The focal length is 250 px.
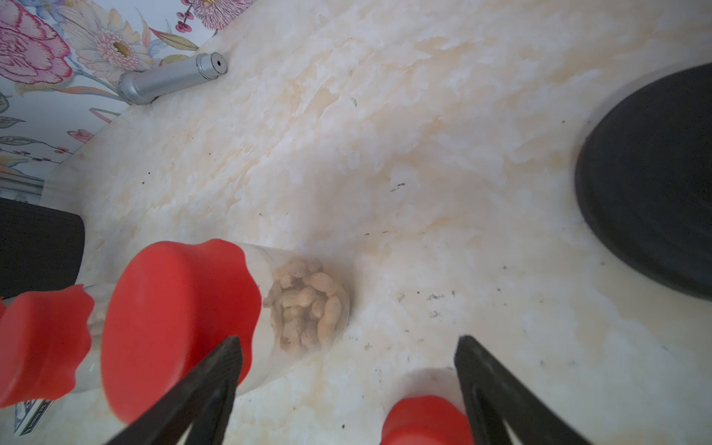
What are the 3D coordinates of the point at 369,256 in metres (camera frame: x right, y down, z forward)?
(0.017, 0.032, 0.200)

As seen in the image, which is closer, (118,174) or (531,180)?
(531,180)

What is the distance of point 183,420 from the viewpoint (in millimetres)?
65

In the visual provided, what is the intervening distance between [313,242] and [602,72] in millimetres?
230

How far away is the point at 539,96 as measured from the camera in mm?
169

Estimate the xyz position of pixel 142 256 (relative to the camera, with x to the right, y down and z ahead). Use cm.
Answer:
(-8.9, 1.7, 10.9)

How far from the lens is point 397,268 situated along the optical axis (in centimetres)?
18.8

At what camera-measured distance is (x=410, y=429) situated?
136mm

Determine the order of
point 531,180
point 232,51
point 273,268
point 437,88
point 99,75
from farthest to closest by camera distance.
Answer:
point 99,75 → point 232,51 → point 437,88 → point 531,180 → point 273,268

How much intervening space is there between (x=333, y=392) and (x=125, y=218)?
41.9 centimetres

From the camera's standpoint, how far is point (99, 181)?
1.570 ft

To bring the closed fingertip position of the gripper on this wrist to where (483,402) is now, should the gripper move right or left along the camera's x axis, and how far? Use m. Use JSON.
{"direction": "right", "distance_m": 0.044}

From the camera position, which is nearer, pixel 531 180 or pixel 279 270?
pixel 279 270

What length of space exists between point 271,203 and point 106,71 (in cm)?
41.6

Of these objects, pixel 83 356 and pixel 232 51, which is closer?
pixel 83 356

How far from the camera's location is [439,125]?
7.73 inches

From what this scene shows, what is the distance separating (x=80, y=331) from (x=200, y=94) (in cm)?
31.7

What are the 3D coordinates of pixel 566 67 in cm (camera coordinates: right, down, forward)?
(14.6, -9.0, 16.5)

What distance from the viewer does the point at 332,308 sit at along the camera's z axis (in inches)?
6.71

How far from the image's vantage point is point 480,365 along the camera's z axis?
0.264 ft

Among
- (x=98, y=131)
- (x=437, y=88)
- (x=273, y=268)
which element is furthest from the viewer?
(x=98, y=131)

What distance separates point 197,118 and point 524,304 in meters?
0.426

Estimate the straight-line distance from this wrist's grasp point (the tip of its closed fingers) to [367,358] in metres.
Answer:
0.103

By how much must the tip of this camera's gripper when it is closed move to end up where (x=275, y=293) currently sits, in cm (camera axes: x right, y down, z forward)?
(-3.6, -1.4, 2.7)

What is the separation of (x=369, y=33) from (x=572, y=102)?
0.181 meters

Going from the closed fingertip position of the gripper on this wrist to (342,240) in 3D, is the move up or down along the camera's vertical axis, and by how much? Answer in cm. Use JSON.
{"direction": "up", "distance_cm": 2.9}

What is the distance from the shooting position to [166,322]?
93 millimetres
